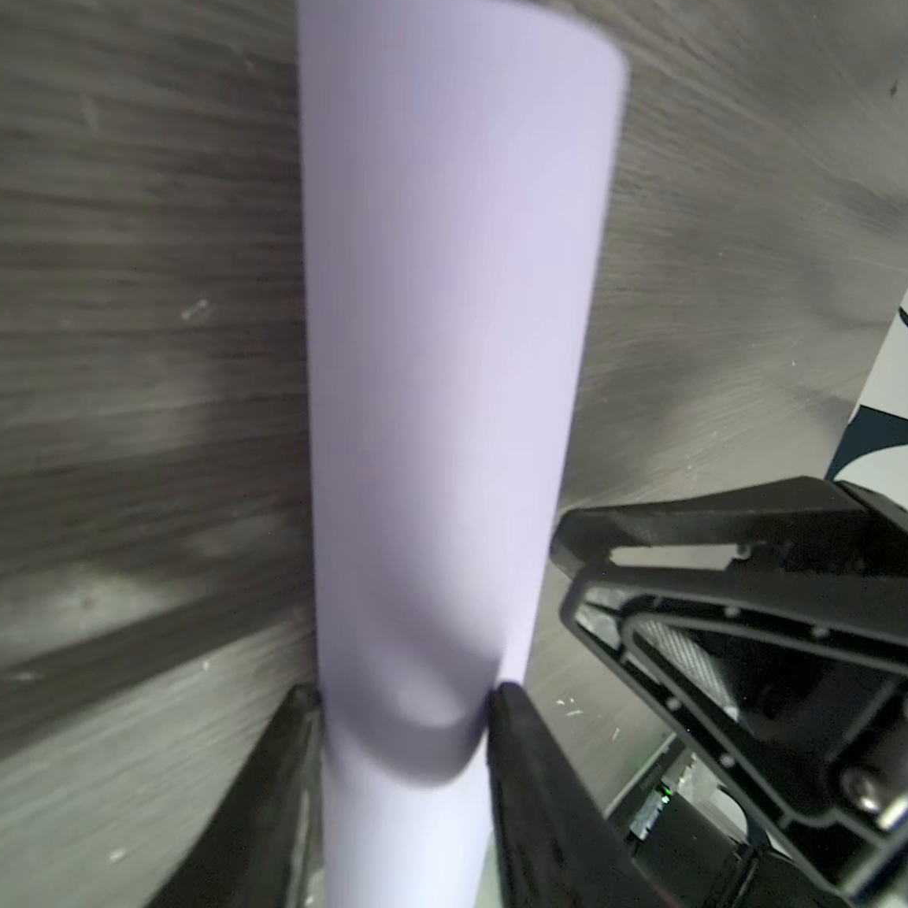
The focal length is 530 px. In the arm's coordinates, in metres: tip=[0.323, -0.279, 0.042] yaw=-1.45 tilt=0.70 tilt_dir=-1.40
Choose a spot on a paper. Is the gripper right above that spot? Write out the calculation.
Paper: at (457, 89)
Going straight down, the gripper lands at: (393, 721)
Gap right in the picture ≈ 0.006 m
Gap up in the picture ≈ 0.092 m
Picture right, in the arm's axes = (cos(yaw), sin(yaw)) = (cos(-1.45), sin(-1.45)) = (0.121, -0.993)
Picture up, in the arm's axes = (-sin(yaw), cos(yaw)) = (0.993, 0.121)
Move = gap right × picture right + gap up × picture up = 0.006 × (0.121, -0.993) + 0.092 × (0.993, 0.121) = (0.092, 0.005) m
New position = tip + move = (0.323, -0.279) + (0.092, 0.005) = (0.415, -0.274) m
Length of the move = √(0.092² + 0.005²) = 0.092 m
Lined up (within 0.02 m)? 0.092 ≥ 0.02, so no
